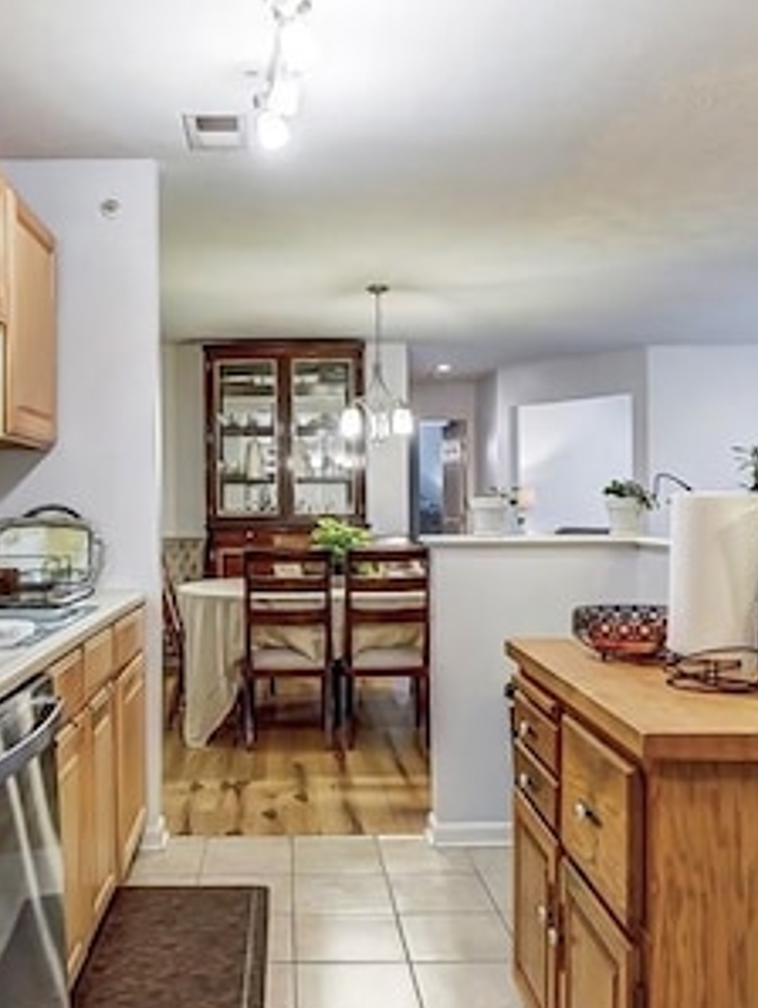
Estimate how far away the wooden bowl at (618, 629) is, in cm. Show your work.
Opposite edges: (571, 630), (666, 634)
Physical size ≈ 18.8 cm
Size in pixels = √((666 - 571)² + (634 - 630)²) = 95 px
Focal length ≈ 940 px
Depth = focal length · physical size / size in pixels = 940 · 18.8 / 95 = 186.0 cm
